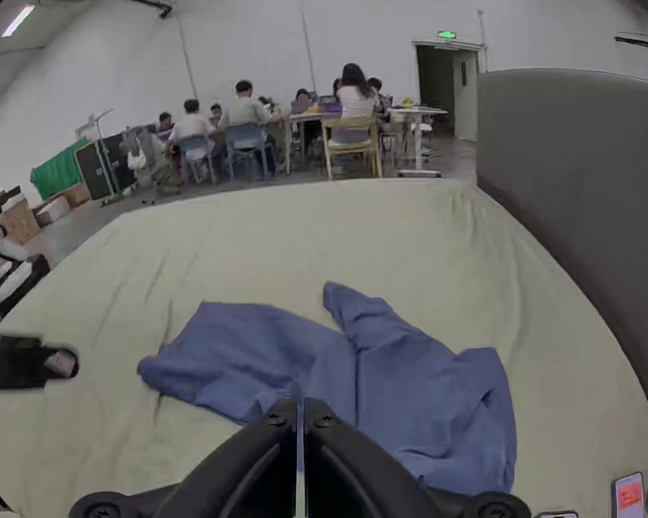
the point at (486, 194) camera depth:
103.1 cm
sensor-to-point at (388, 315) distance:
47.7 cm
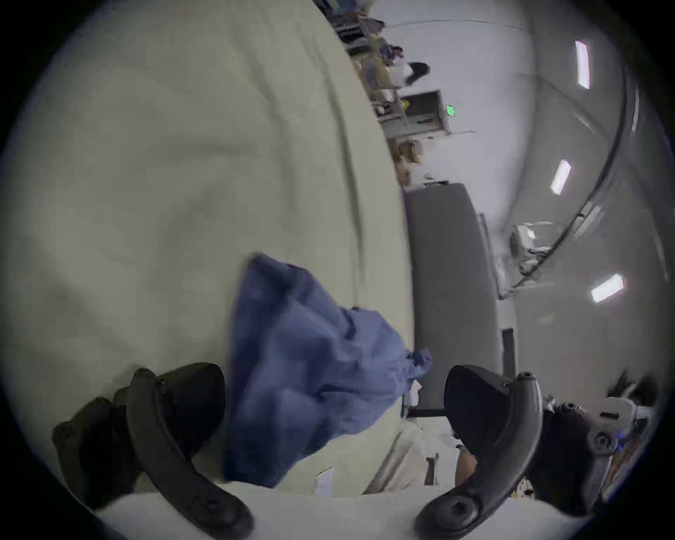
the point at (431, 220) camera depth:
119.5 cm
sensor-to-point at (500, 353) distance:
75.1 cm
